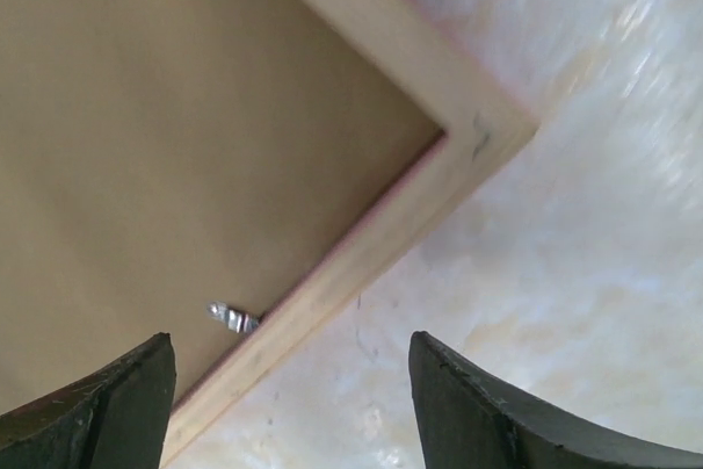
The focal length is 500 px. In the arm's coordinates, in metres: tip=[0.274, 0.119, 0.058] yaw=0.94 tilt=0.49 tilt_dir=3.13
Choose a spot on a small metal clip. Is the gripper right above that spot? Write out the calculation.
Small metal clip: pixel (241, 320)
Spot straight below the gripper: (324, 283)
Gap right in the image ≈ -0.035 m
Gap up in the image ≈ -0.025 m
Image right, in the arm's axes = (cos(yaw), sin(yaw)) = (cos(0.94), sin(0.94)) = (0.590, 0.808)
Image up, in the arm's axes = (-sin(yaw), cos(yaw)) = (-0.808, 0.590)
Move = gap right · image right + gap up · image up = -0.035 · (0.590, 0.808) + (-0.025) · (-0.808, 0.590) = (0.000, -0.043) m
Target = tip + move = (0.274, 0.119) + (0.000, -0.043) = (0.274, 0.076) m
Length of the move = √(0.000² + (-0.043)²) = 0.043 m
Lined up (within 0.02 m)? 0.043 ≥ 0.02, so no
